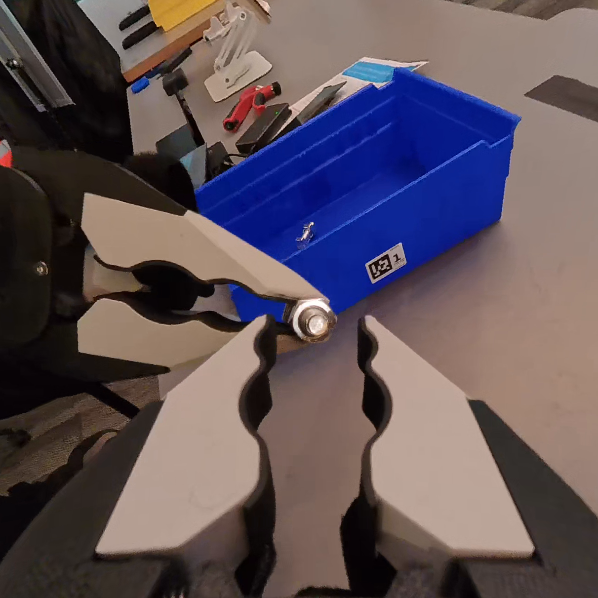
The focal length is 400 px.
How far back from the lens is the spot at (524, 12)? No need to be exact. approx. 2.3 m
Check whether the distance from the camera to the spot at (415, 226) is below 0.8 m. yes
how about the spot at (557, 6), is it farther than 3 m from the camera no
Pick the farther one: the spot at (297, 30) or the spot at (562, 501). the spot at (297, 30)
